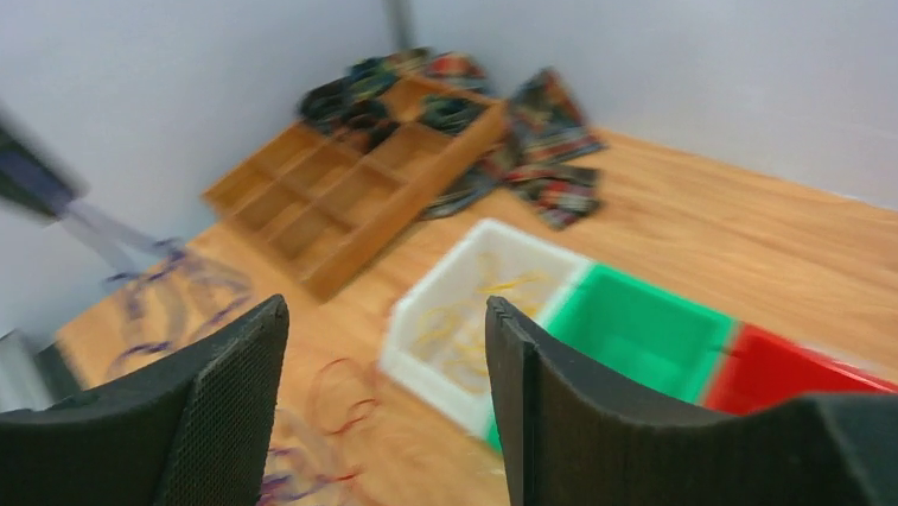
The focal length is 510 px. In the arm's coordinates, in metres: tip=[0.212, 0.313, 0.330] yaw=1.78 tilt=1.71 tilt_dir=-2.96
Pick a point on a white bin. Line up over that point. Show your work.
White bin: at (502, 254)
Where the gripper would land: below the picture
Gap right in the picture ~ 0.063 m
Gap up in the picture ~ 0.291 m
Picture right, in the arm's axes = (cos(yaw), sin(yaw)) = (cos(1.78), sin(1.78)) = (-0.208, 0.978)
Picture up, in the arm's axes = (-sin(yaw), cos(yaw)) = (-0.978, -0.208)
Move = gap right * picture right + gap up * picture up = 0.063 * (-0.208, 0.978) + 0.291 * (-0.978, -0.208) = (-0.298, 0.001) m
Goal = tip + move = (0.212, 0.313) + (-0.298, 0.001) = (-0.086, 0.314) m
Length of the move = sqrt((-0.298)**2 + 0.001**2) = 0.298 m
Already lined up (within 0.02 m)? 0.298 >= 0.02, so no
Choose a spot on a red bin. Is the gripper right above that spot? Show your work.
Red bin: at (770, 369)
Where the gripper would land: below the picture
Gap right in the picture ~ 0.247 m
Gap up in the picture ~ 0.129 m
Picture right, in the arm's axes = (cos(yaw), sin(yaw)) = (cos(1.78), sin(1.78)) = (-0.208, 0.978)
Picture up, in the arm's axes = (-sin(yaw), cos(yaw)) = (-0.978, -0.208)
Move = gap right * picture right + gap up * picture up = 0.247 * (-0.208, 0.978) + 0.129 * (-0.978, -0.208) = (-0.178, 0.215) m
Goal = tip + move = (0.212, 0.313) + (-0.178, 0.215) = (0.034, 0.528) m
Length of the move = sqrt((-0.178)**2 + 0.215**2) = 0.279 m
Lined up (within 0.02 m)? 0.279 >= 0.02, so no
